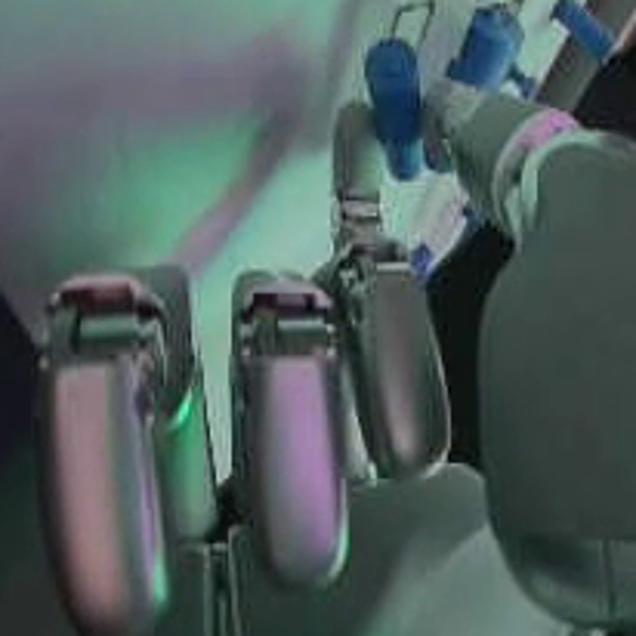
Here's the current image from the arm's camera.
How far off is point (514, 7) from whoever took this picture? 12.8 cm or so.
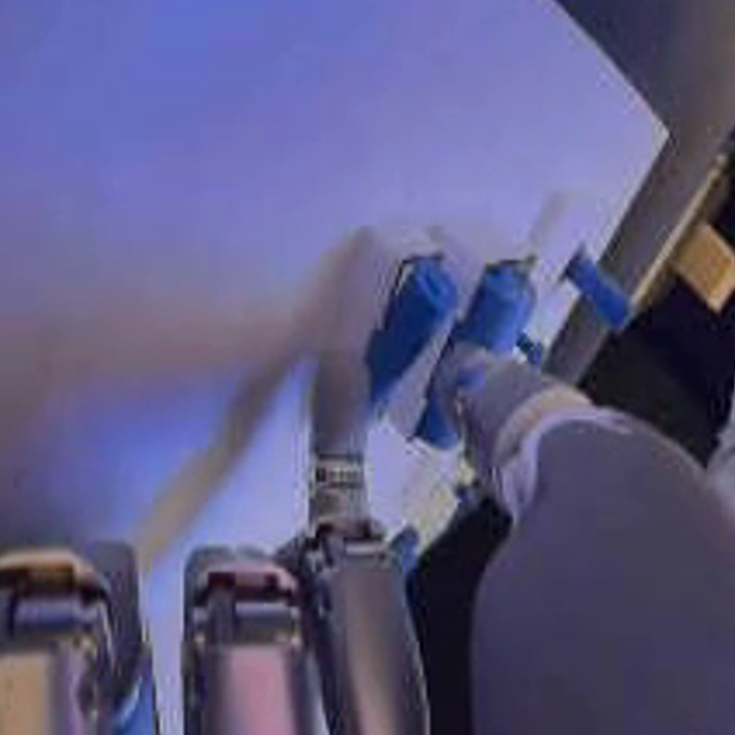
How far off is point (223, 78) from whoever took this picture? 7.5 cm or so.
